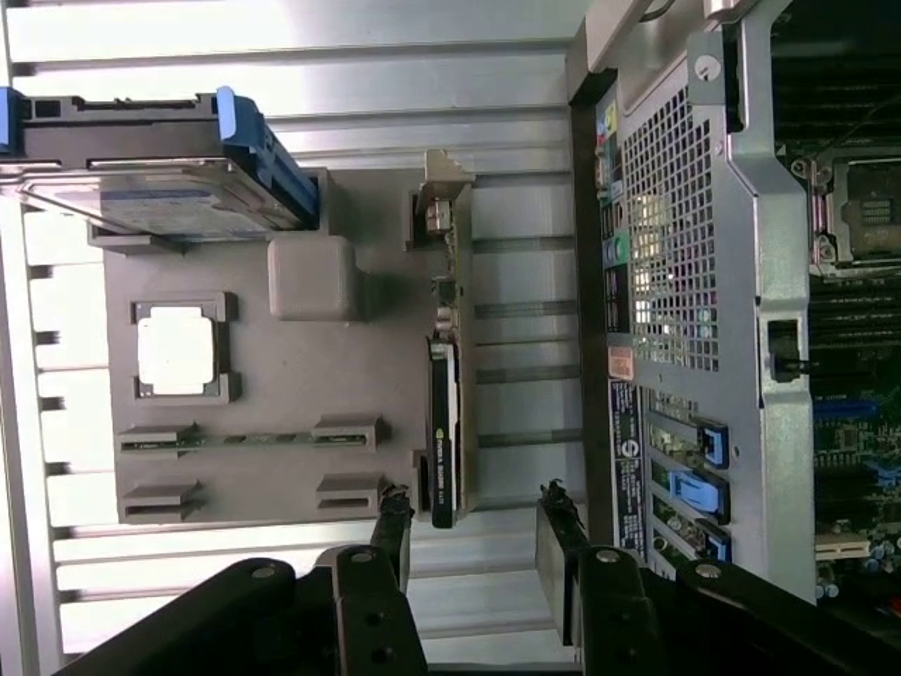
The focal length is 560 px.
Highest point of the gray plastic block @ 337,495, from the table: 2.9 cm
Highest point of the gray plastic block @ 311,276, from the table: 14.7 cm
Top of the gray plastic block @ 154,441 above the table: 3.5 cm
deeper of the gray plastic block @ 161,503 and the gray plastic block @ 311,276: the gray plastic block @ 161,503
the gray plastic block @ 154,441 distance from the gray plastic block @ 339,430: 10.3 cm
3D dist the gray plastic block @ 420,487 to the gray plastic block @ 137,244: 20.0 cm
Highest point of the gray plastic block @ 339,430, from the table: 3.2 cm
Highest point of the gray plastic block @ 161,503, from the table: 3.2 cm
